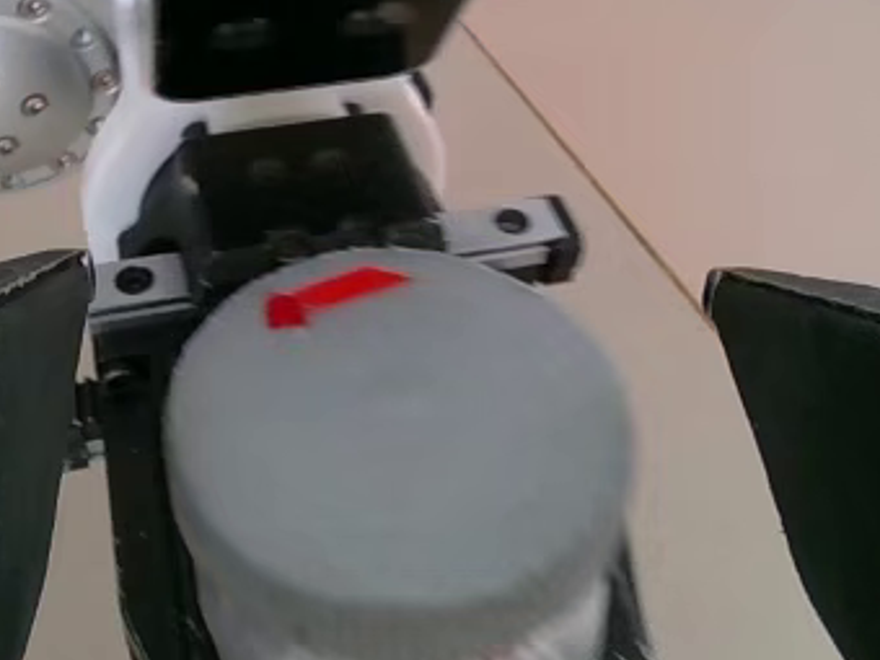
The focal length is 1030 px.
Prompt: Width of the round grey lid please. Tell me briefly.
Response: It measures about 47mm.

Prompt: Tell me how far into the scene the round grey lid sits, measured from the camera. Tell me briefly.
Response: 102mm or so.

